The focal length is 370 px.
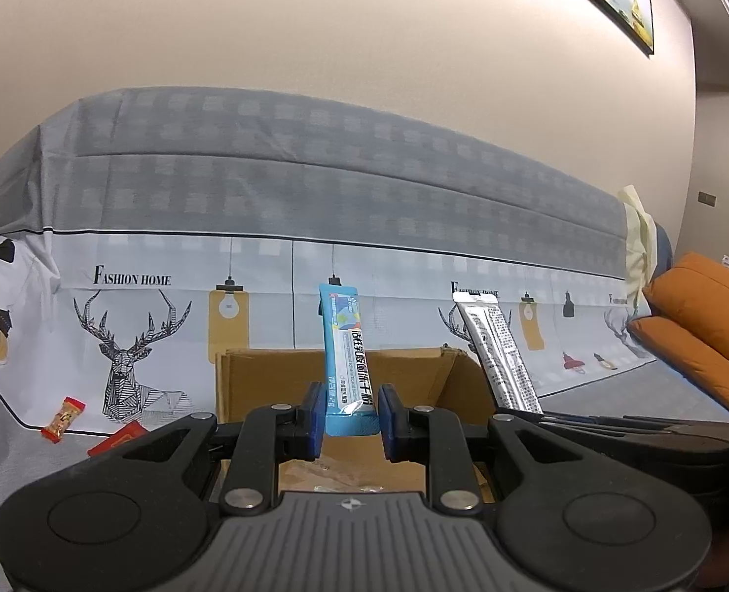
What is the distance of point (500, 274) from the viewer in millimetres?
746

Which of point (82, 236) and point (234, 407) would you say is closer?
point (234, 407)

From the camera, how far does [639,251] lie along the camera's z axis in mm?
1025

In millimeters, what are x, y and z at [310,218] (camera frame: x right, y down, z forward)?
(-87, -127, 586)

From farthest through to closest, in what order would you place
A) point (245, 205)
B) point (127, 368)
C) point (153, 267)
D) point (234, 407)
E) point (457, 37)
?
1. point (457, 37)
2. point (245, 205)
3. point (153, 267)
4. point (127, 368)
5. point (234, 407)

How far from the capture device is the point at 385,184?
0.632 meters

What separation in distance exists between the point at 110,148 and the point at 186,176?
146 millimetres

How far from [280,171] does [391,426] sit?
0.535m

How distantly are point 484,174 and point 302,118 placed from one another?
38.8 cm

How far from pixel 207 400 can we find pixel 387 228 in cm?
40.9

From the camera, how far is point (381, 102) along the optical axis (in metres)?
0.734

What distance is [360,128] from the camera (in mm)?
605

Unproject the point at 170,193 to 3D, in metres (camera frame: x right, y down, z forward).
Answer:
(-0.297, -0.160, 0.496)

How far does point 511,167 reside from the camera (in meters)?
0.745

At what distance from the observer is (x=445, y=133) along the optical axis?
673mm

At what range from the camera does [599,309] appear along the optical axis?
905 millimetres

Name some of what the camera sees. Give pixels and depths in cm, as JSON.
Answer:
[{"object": "grey checked sofa cover", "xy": [314, 170], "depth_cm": 58.2}, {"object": "beige wall", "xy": [364, 33], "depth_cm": 66.7}, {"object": "pale yellow cloth", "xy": [637, 230], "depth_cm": 101.0}]

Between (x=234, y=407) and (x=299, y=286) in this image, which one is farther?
(x=299, y=286)
